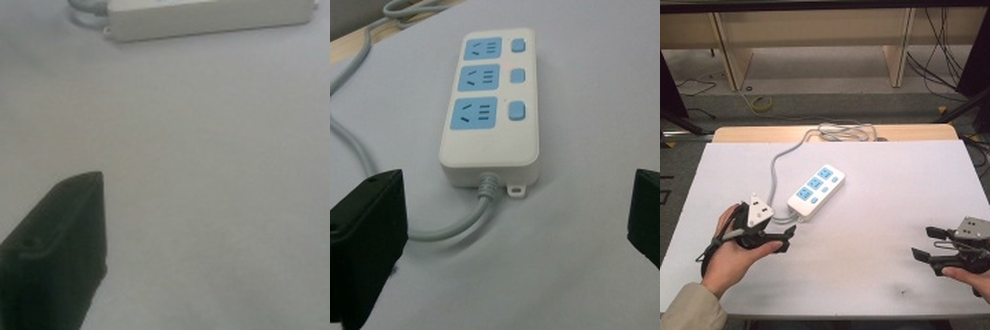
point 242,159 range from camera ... 9.3 in.
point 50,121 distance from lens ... 11.2 in.
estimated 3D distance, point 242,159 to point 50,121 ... 5.3 in.
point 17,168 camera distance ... 10.1 in.
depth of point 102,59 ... 12.8 in.
